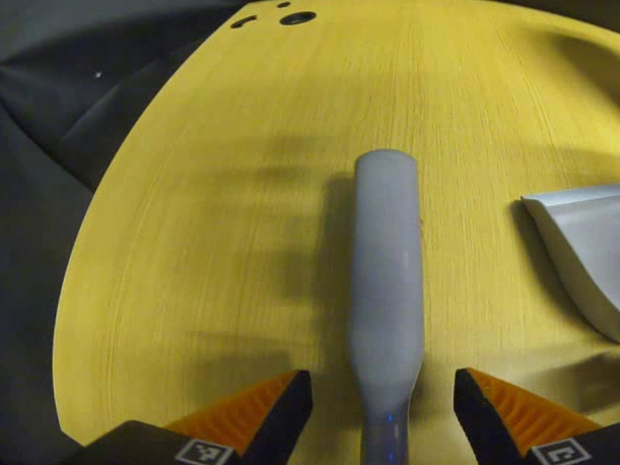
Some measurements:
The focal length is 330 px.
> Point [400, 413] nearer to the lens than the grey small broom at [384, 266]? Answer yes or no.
Yes.
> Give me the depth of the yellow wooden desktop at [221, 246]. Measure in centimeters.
~22.5 cm.
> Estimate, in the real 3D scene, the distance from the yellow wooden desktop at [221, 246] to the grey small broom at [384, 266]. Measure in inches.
~5.0 in.
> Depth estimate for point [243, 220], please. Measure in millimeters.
~231 mm.
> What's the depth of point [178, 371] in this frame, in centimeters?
~19.2 cm.
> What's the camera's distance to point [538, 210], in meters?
~0.175 m.
